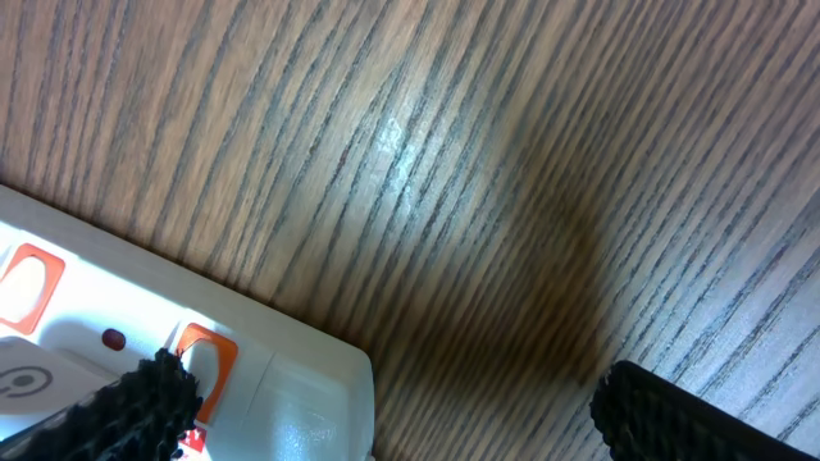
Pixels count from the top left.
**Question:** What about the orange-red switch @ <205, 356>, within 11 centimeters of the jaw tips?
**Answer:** Yes.

